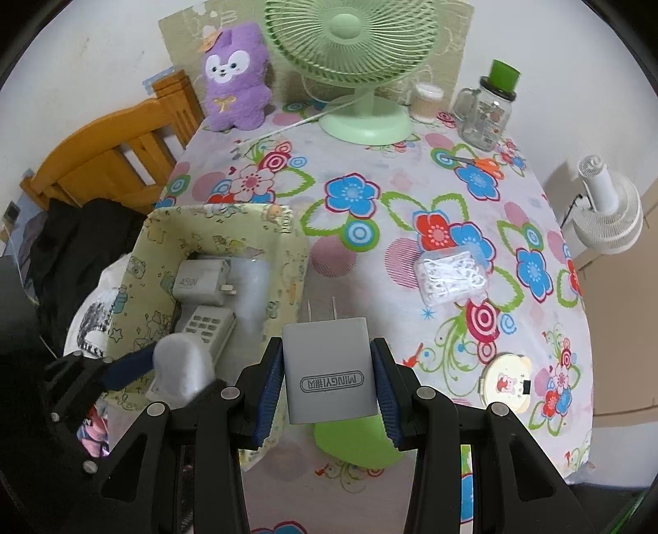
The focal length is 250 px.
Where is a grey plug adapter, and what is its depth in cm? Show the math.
Location: (330, 379)
Endpoints: (285, 375), (372, 366)
Apparent span = √((372 − 285)² + (375 − 366)²) = 87 px
True span ≈ 3.8 cm
Depth = focal length × true span / apparent span = 250 × 3.8 / 87 = 10.9 cm
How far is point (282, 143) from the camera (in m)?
0.384
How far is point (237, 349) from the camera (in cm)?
24.5
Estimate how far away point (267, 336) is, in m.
0.159
